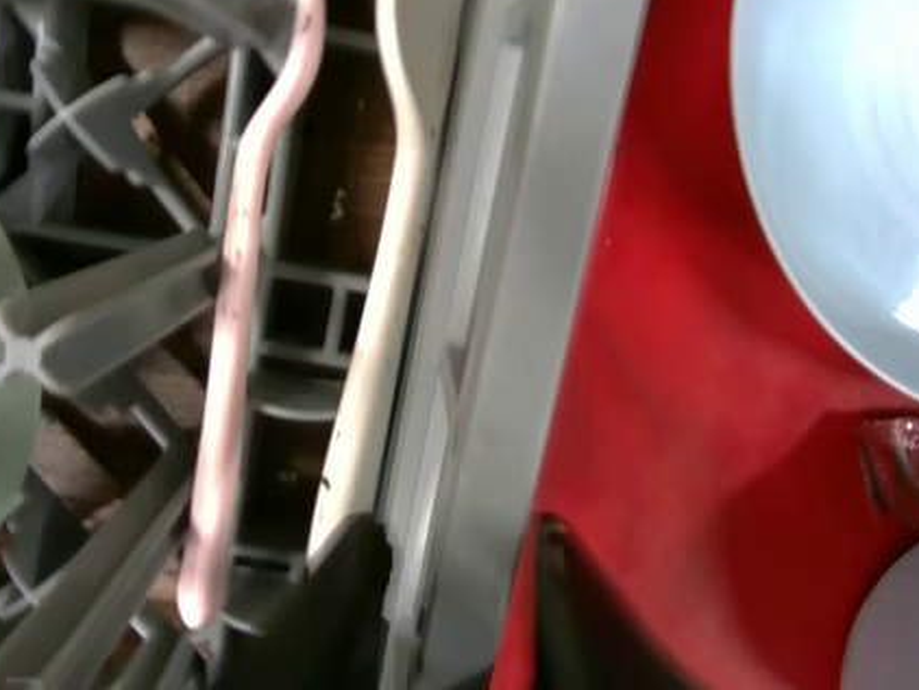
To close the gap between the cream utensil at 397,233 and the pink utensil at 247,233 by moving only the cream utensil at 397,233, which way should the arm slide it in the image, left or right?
left
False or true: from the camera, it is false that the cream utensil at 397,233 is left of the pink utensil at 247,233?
true
